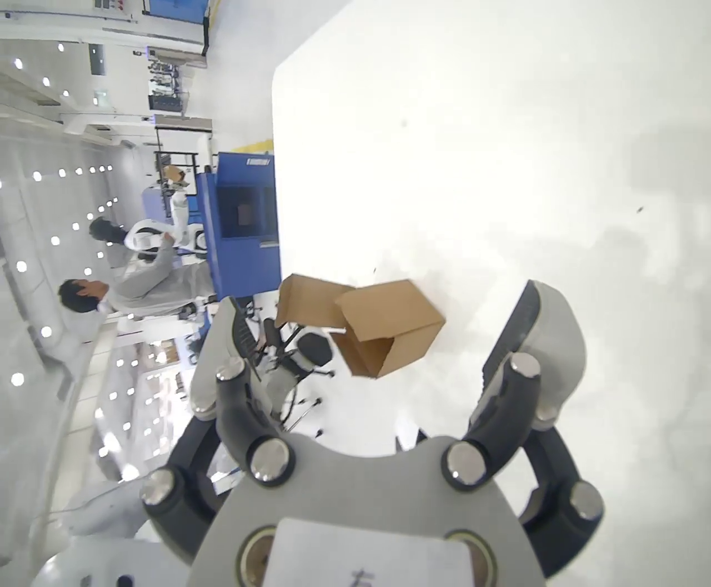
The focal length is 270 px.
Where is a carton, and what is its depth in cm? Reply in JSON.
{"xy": [391, 324], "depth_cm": 29.0}
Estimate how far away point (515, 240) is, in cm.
24.4
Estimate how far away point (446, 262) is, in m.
0.31
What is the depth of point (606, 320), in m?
0.20
